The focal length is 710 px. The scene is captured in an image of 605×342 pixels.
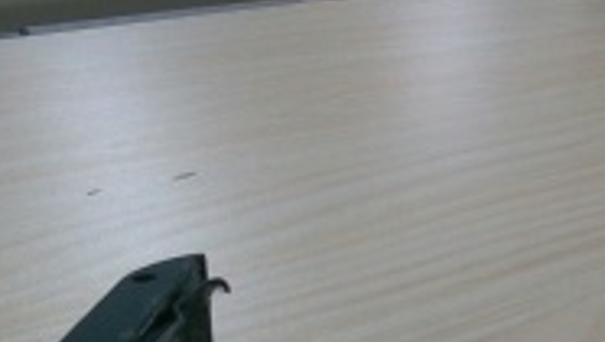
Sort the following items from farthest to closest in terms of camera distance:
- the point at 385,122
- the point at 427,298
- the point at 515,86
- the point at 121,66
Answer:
the point at 121,66 → the point at 515,86 → the point at 385,122 → the point at 427,298

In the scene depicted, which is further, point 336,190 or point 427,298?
point 336,190

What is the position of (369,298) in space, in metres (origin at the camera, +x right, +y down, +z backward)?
(0.022, 0.042, -0.231)

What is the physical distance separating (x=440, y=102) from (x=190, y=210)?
144 mm

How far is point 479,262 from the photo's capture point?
243mm

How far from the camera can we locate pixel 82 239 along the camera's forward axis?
0.273 meters

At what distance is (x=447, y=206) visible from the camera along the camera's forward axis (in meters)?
0.275

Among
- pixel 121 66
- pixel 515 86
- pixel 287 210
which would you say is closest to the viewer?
pixel 287 210

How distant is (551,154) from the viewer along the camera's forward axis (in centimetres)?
30.6

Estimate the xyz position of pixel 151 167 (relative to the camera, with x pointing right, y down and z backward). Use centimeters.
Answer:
(-6.5, -0.1, -31.9)

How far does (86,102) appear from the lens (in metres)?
0.384

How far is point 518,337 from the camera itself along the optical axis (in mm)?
209

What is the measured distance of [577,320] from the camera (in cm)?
21.3

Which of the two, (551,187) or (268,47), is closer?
(551,187)

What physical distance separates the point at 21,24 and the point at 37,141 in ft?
4.324

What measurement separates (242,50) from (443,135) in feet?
0.521

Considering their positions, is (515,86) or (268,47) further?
(268,47)

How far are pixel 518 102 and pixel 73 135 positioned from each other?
218mm

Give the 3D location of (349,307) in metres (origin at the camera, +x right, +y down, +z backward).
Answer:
(0.016, 0.045, -0.227)

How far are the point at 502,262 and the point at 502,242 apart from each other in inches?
0.48

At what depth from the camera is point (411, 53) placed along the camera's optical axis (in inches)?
16.53

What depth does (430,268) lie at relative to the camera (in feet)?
0.792

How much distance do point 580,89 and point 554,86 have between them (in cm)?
1.4
